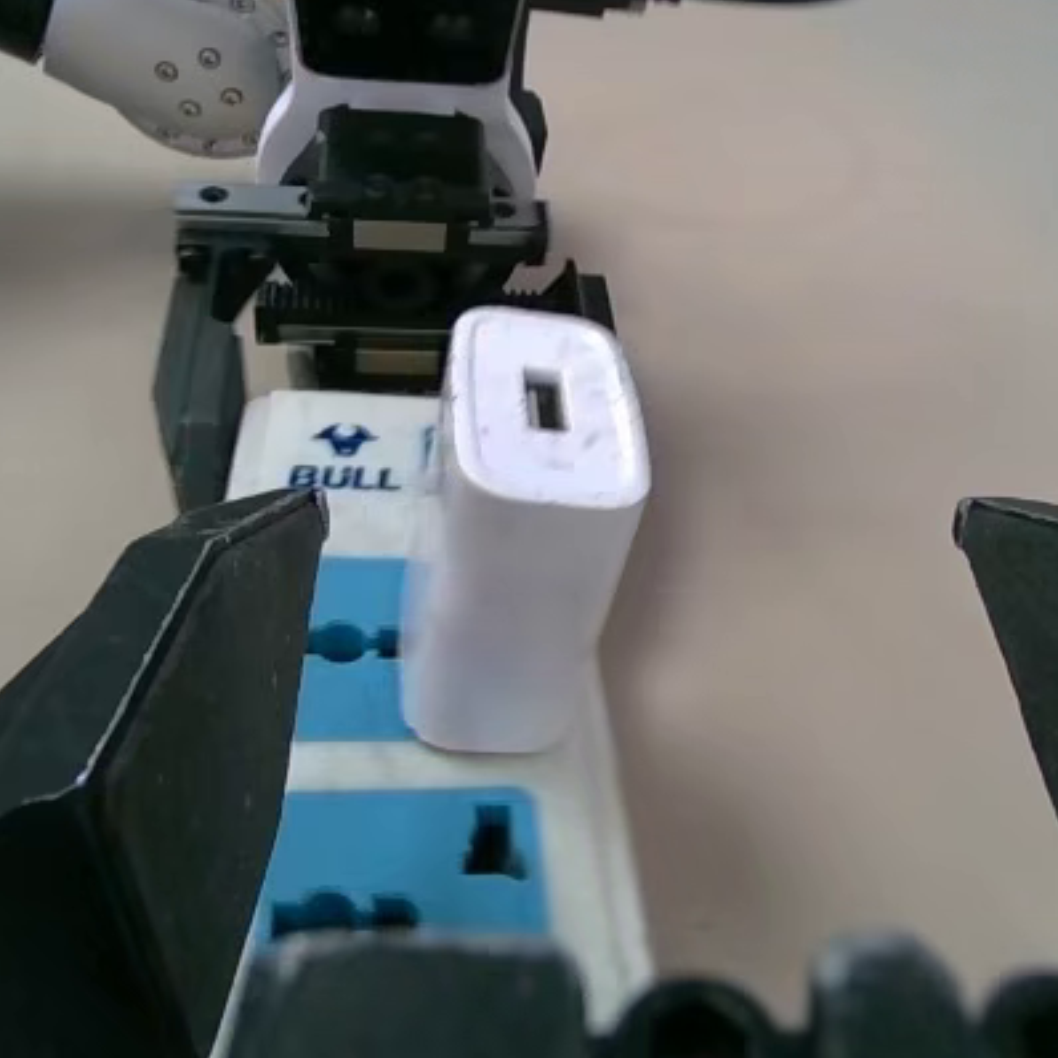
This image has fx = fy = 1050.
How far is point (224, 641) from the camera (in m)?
0.075
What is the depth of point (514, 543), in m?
0.135
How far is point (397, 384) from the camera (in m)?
0.241
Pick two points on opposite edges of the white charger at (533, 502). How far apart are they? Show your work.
True size: about 6.6 cm
Edge pixels: (489, 751), (566, 316)
Size in the image = sqrt((566 - 489)^2 + (751 - 316)^2) = 442 px
